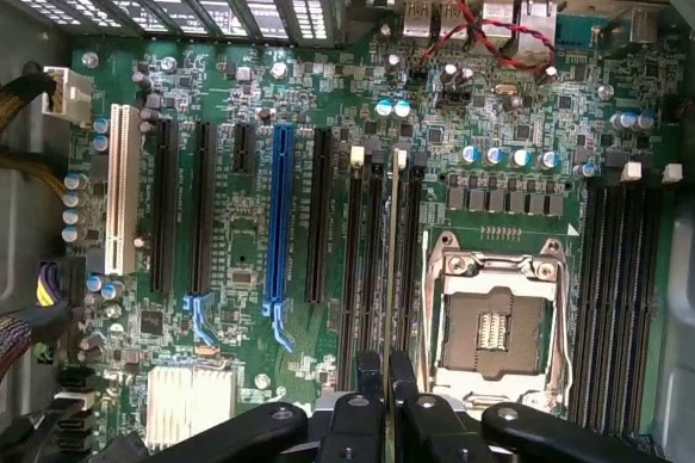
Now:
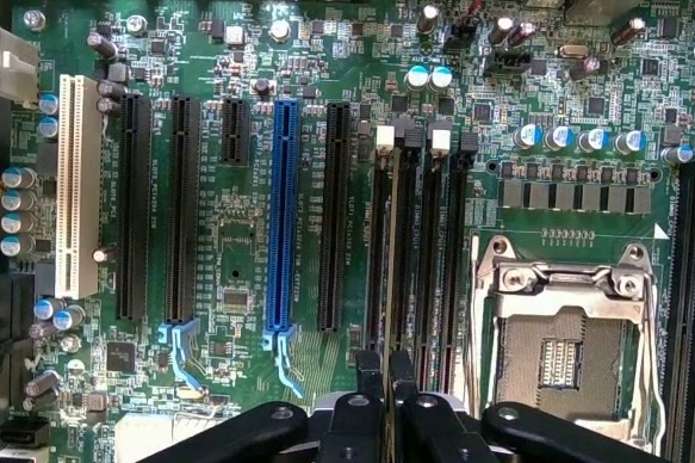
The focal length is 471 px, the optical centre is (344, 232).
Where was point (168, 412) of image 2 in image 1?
[188, 365]
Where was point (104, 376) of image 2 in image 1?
[138, 337]
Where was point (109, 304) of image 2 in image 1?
[143, 280]
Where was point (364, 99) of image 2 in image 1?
[343, 124]
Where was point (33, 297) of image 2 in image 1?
[85, 274]
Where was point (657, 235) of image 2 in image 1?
[570, 232]
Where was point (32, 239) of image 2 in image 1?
[85, 229]
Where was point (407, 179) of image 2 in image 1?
[375, 187]
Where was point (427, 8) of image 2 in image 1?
[391, 57]
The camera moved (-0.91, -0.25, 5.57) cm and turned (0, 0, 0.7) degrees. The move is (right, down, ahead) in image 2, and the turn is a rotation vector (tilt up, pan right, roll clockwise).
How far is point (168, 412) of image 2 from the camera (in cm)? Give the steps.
Same point in image 1: (188, 365)
Lens distortion: small
Without the rotation = (188, 365) rotated by (0, 0, -0.7) degrees = (190, 367)
Parallax in y = 367 - 412 = -45 px
Pixels from centre = 367 - 232 = 135 px
Depth = (focal length * move down - pixels from centre * move ahead) / parallax = (471 * (-0.25) - 135 * 5.57) / (-45) = (-117.75 - 751.95) / (-45) = -869.7 / (-45) = 19.3 cm
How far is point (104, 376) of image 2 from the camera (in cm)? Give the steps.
Same point in image 1: (138, 337)
Lens distortion: small
Without the rotation = (138, 337) rotated by (0, 0, -0.7) degrees = (139, 340)
Parallax in y = 340 - 376 = -36 px
Pixels from centre = 340 - 232 = 108 px
Depth = (focal length * move down - pixels from centre * move ahead) / parallax = (471 * (-0.25) - 108 * 5.57) / (-36) = (-117.75 - 601.56) / (-36) = -719.31 / (-36) = 20.0 cm
